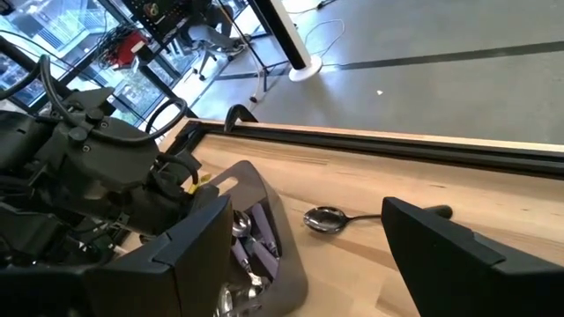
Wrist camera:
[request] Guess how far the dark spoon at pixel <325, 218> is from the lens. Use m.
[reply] About 0.367 m
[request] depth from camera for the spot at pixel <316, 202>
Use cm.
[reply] About 40.7 cm
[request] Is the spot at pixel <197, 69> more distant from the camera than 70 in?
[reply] Yes
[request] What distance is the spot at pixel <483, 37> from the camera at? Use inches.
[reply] About 65.5 in
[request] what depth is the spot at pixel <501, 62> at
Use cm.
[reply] About 148.9 cm
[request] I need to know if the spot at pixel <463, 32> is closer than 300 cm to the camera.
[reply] Yes
